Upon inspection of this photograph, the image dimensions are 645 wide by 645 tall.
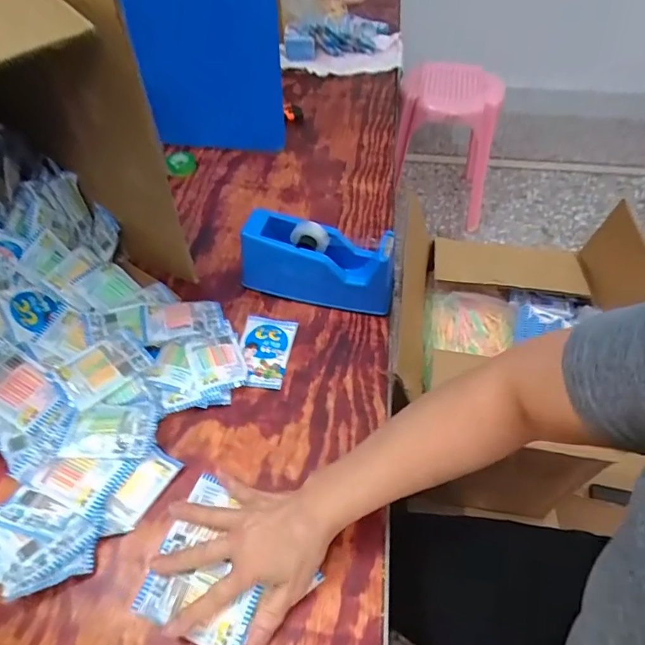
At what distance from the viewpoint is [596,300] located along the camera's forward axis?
2.483 ft

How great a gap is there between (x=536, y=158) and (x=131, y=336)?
2.144 m

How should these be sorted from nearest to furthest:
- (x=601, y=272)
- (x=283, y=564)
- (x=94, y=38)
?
(x=283, y=564) < (x=94, y=38) < (x=601, y=272)

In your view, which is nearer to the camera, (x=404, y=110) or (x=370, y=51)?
(x=370, y=51)

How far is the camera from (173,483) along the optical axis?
0.501 metres

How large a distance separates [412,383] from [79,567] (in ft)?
3.260

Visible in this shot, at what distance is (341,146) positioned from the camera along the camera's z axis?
984 mm

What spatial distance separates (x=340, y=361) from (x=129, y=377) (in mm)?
254

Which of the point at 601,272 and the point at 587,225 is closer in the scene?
the point at 601,272

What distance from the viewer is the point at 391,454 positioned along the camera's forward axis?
385mm

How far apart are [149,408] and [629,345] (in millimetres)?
469

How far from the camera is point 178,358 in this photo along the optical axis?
22.87 inches

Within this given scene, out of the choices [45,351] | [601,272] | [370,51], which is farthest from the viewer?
[370,51]

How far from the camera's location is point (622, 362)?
263 millimetres

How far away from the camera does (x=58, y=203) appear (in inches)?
25.22

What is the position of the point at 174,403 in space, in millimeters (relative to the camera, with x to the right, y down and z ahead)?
(-170, 93, 547)

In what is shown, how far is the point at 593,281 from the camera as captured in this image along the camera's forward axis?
75.8 cm

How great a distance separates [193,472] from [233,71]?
2.380ft

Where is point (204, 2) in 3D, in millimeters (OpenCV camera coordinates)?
(-199, -542, 810)

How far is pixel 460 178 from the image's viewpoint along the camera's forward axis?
216.4 centimetres

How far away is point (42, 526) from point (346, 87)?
1.121 m

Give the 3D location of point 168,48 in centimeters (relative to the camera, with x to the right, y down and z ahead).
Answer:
(-29.0, -51.5, 89.7)

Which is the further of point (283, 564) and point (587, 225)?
point (587, 225)
